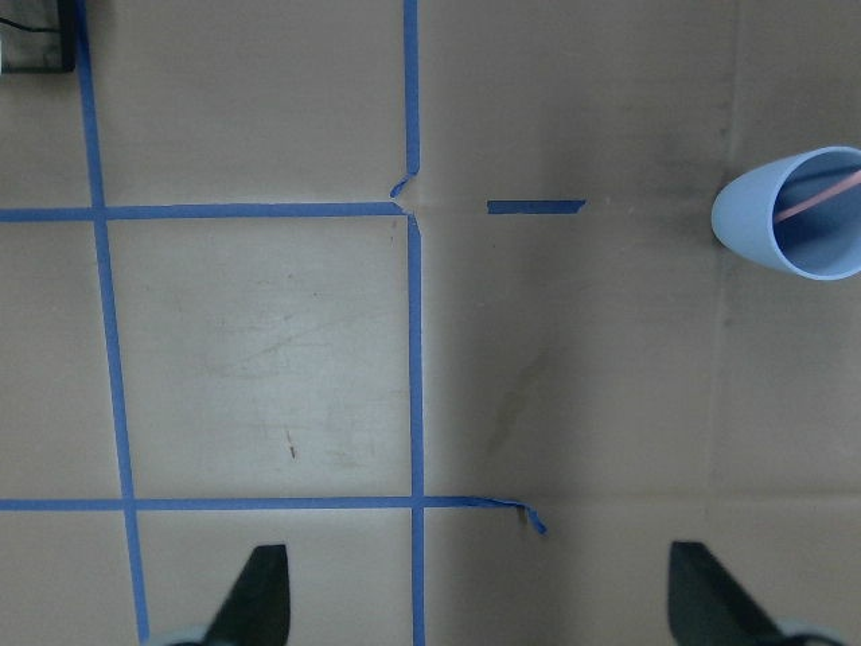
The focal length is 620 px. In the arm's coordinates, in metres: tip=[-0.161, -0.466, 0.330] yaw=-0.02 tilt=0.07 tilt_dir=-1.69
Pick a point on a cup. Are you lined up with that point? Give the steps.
Cup: at (798, 220)
Where the gripper would land: (452, 323)
Error right in the image ≈ 0.251 m
Error up in the image ≈ 0.078 m
Image right, in the arm's axes = (cos(yaw), sin(yaw)) = (cos(-0.02), sin(-0.02)) = (1.000, -0.020)
Image up, in the arm's axes = (-sin(yaw), cos(yaw)) = (0.020, 1.000)
Move = error right × image right + error up × image up = 0.251 × (1.000, -0.020) + 0.078 × (0.020, 1.000) = (0.253, 0.073) m
Goal = tip + move = (-0.161, -0.466) + (0.253, 0.073) = (0.092, -0.393) m
Distance to move = √(0.253² + 0.073²) = 0.263 m
Lined up (within 0.02 m)? 0.263 ≥ 0.02, so no
